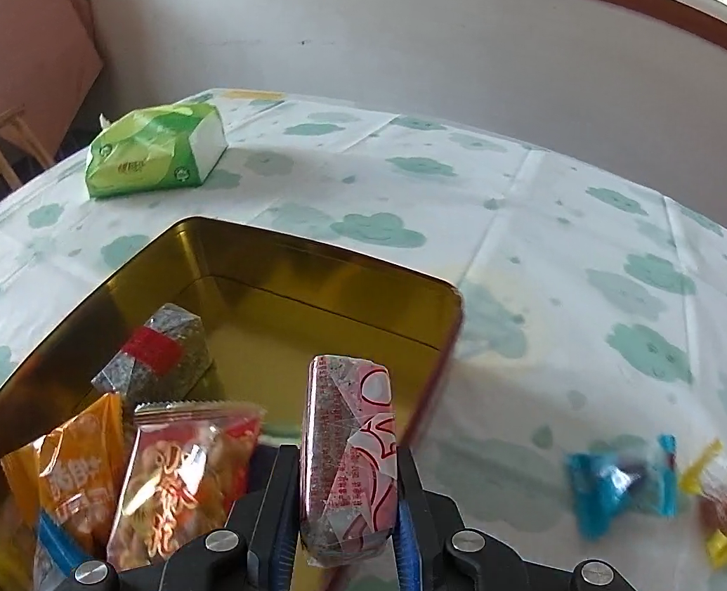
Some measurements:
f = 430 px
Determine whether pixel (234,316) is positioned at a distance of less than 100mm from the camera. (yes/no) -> No.
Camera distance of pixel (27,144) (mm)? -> 902mm.
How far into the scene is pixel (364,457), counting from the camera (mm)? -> 97mm.
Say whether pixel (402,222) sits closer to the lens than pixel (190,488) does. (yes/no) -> No.
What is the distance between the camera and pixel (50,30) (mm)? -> 1380mm.
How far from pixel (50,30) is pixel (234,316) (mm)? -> 2234mm.
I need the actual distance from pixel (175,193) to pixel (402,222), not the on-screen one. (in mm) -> 217mm.
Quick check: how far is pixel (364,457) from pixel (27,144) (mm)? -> 1334mm.
